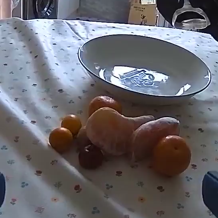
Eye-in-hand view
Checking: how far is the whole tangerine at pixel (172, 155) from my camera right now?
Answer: The depth is 292 millimeters.
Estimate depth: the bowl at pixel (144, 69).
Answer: Roughly 495 millimeters.
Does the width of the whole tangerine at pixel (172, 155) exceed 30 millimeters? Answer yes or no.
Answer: yes
